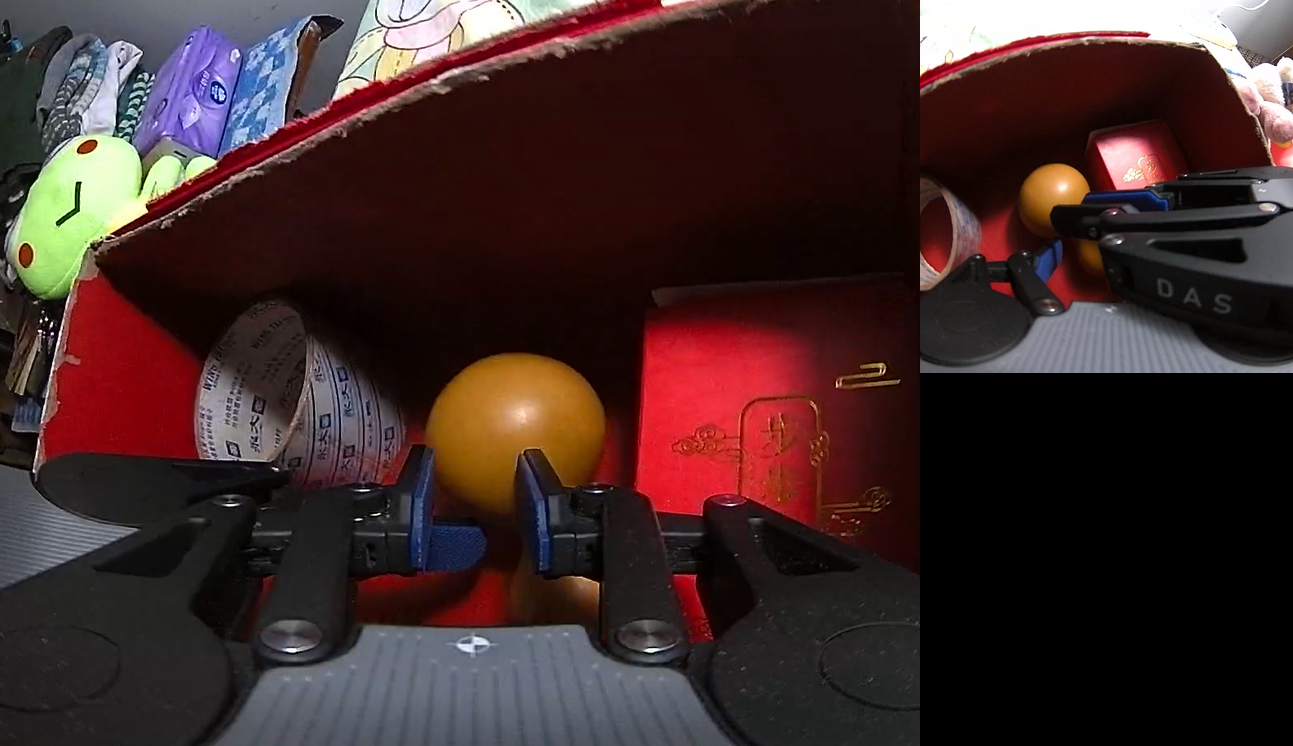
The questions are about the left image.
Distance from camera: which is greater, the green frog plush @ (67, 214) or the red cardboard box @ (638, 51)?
the green frog plush
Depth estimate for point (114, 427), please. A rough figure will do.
approx. 9 in
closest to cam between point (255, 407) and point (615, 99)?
point (615, 99)
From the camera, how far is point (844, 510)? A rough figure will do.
approx. 5 in
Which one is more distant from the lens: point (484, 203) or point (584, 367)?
point (584, 367)
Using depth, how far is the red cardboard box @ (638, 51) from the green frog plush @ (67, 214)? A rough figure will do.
approx. 17 in
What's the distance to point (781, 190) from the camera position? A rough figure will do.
approx. 5 in
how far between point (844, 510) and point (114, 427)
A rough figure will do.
approx. 10 in
